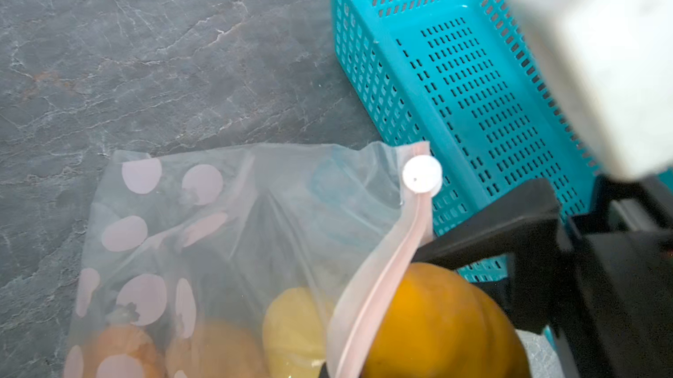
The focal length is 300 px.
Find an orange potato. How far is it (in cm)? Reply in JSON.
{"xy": [444, 339], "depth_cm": 8.9}
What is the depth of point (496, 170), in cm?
31.3
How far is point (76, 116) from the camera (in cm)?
24.1
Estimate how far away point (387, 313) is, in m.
0.093
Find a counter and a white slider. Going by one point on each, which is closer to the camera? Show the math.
Counter: pixel (51, 61), depth ≈ 24.7 cm
White slider: pixel (421, 174), depth ≈ 12.0 cm
Comparison: 12.0 < 24.7
Closer to the camera: white slider
